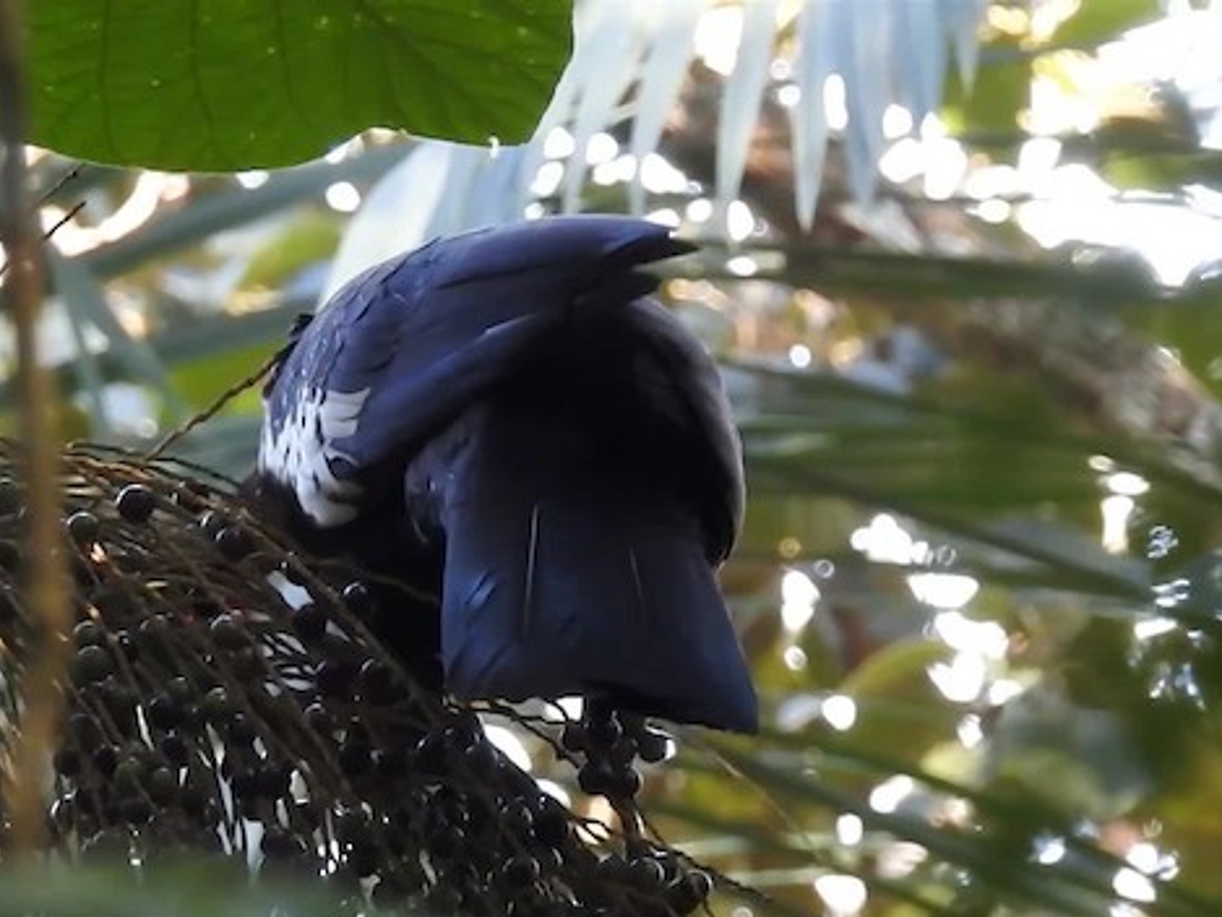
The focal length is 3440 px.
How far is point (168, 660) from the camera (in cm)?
126.6
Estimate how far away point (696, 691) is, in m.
1.418
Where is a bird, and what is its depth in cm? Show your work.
Position in the image: (522, 465)
Edge pixels: (366, 272), (736, 730)
Apparent size = sqrt((736 - 366)**2 + (730 - 272)**2) = 589 px
Physical size ~ 27.0 cm
Depth = focal length * physical size / apparent size = 3440 * 27.0 / 589 = 157.7 cm
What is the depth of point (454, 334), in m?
1.600
